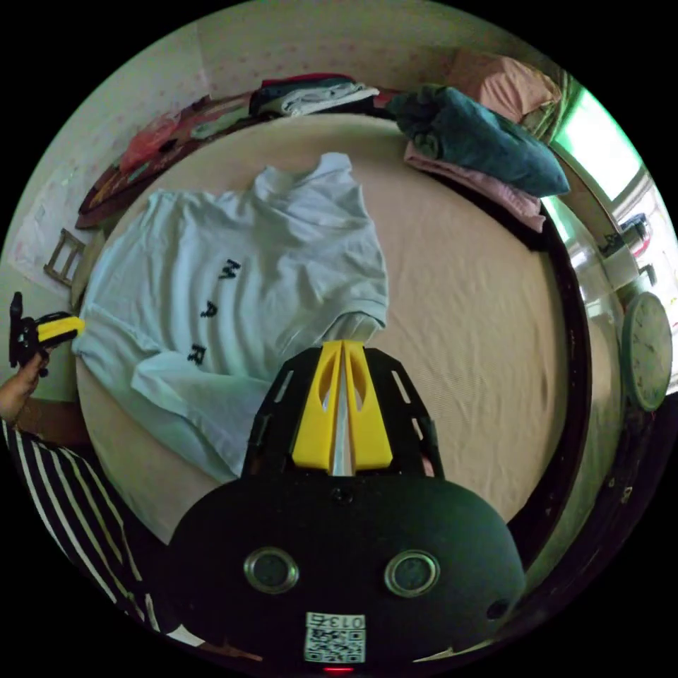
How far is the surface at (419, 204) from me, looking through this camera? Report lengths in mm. about 241 mm
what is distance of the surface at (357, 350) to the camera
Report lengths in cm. about 10.8 cm
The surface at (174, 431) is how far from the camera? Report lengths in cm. about 16.0 cm
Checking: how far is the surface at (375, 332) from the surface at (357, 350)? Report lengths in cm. about 8.1 cm
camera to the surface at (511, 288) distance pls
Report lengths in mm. about 218 mm
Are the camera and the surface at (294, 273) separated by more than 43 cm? nope
